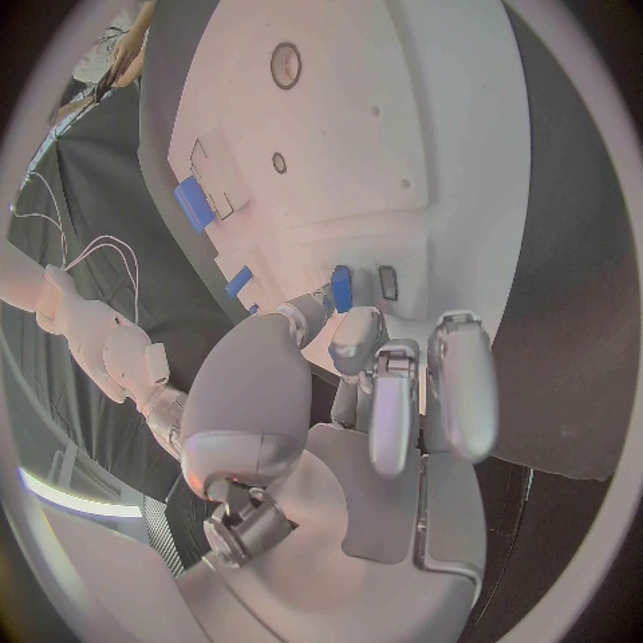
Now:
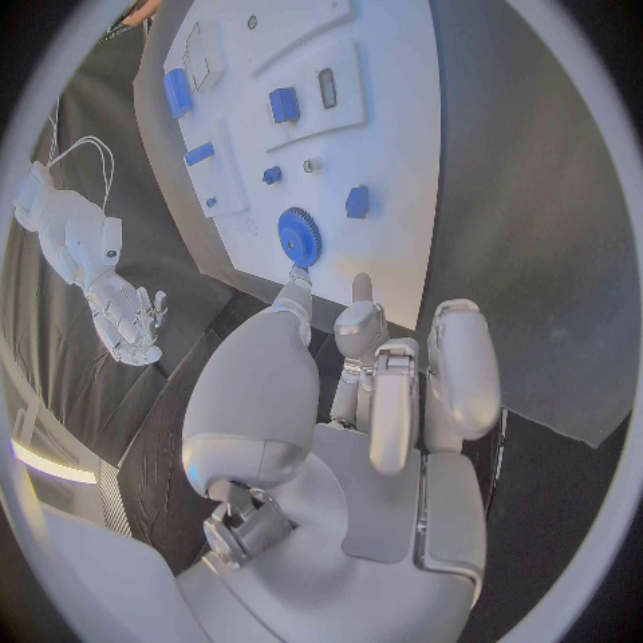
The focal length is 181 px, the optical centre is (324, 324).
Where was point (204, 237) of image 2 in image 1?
[240, 311]
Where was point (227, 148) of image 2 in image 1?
[266, 274]
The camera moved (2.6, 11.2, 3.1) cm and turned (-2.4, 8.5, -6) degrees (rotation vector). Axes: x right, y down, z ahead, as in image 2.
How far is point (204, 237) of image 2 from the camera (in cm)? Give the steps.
Match in image 1: (240, 311)
Lens distortion: too large to triangulate
Depth by eye ≈ 41.4 cm
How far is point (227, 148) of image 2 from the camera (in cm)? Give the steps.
Match in image 1: (266, 274)
Lens distortion: too large to triangulate
Depth by eye ≈ 17.0 cm
